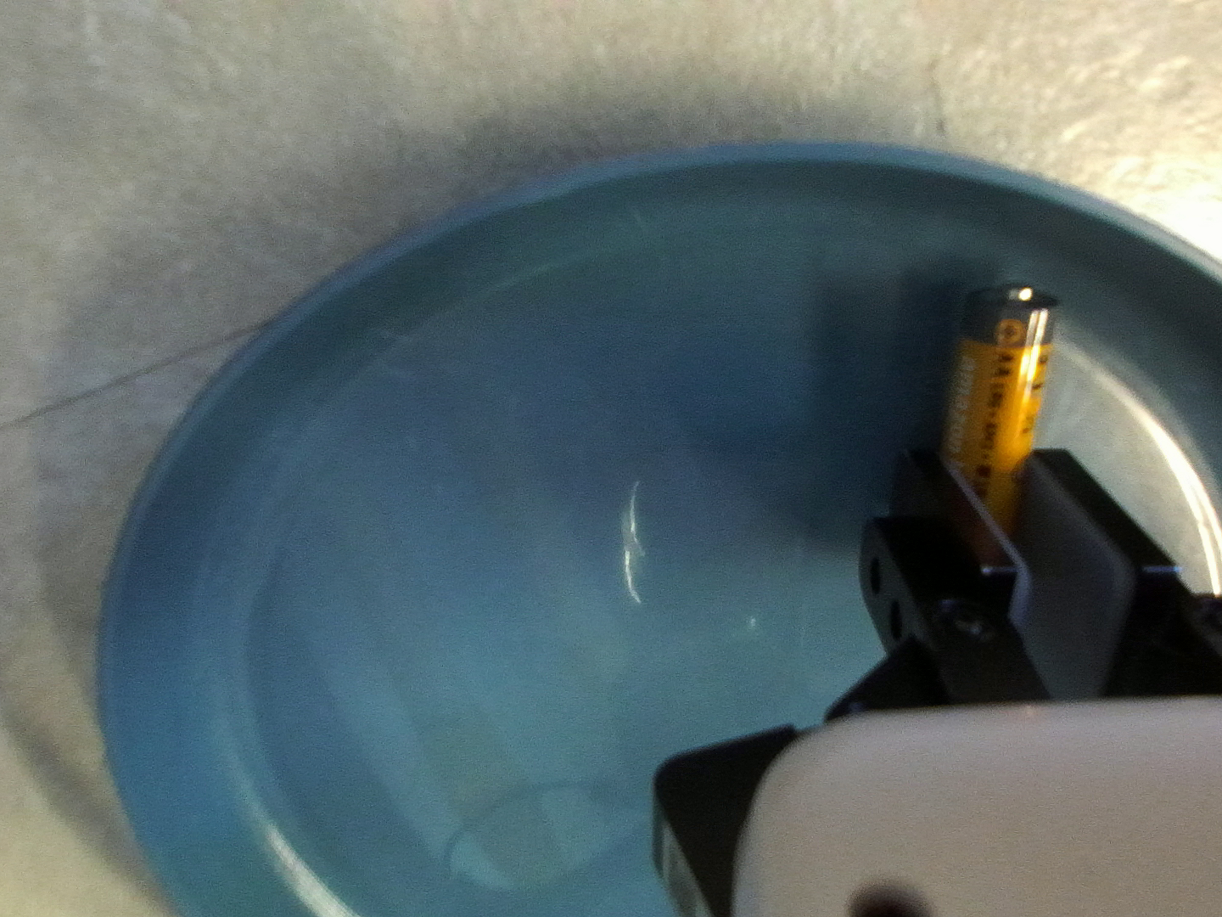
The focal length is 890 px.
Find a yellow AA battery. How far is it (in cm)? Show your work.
Pixel: (999, 383)
Opposite edges: (949, 397), (1038, 413)
Span in pixels = √((1038 − 949)² + (413 − 397)²) = 90 px
Real span ≈ 1.4 cm
Depth = focal length × real span ÷ span in pixels = 890 × 1.4 ÷ 90 = 13.8 cm
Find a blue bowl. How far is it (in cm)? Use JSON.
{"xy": [207, 536], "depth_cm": 17.0}
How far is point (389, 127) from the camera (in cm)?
14.3
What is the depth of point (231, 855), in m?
0.200
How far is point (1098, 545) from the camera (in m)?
0.123
